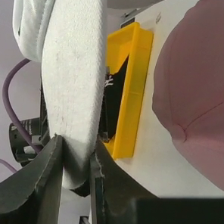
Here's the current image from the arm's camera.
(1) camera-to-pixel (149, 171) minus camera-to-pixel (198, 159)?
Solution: 0.497 m.
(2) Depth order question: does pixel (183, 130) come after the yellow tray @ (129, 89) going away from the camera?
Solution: No.
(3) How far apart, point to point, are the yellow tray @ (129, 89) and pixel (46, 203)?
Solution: 0.709 m.
